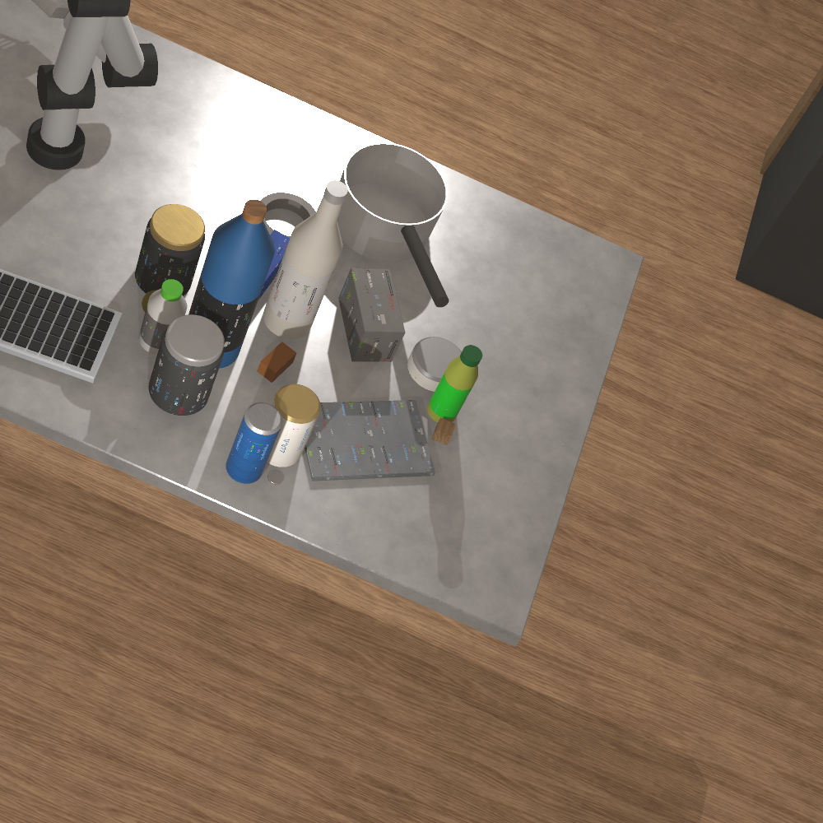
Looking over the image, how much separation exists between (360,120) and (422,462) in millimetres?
1490

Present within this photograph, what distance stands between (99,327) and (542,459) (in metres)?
0.686

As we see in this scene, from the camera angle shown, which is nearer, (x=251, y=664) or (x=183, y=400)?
(x=183, y=400)

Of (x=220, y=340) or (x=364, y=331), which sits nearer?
(x=220, y=340)

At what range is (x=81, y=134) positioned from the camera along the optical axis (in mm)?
2677

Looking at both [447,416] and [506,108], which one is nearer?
[447,416]

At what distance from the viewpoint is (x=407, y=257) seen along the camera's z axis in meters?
2.767

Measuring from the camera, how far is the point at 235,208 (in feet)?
8.955

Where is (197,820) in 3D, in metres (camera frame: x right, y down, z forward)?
(-0.349, 0.665, 2.822)

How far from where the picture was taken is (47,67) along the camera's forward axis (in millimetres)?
2551

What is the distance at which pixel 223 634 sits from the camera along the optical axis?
9.931ft

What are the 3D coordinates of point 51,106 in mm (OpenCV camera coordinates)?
(-531, -450, 2560)

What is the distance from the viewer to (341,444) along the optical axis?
251.9cm

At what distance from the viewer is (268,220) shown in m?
2.736

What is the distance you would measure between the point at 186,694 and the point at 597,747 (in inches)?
29.41

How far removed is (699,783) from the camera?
313.2 centimetres

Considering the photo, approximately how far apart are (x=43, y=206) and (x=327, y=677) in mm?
971
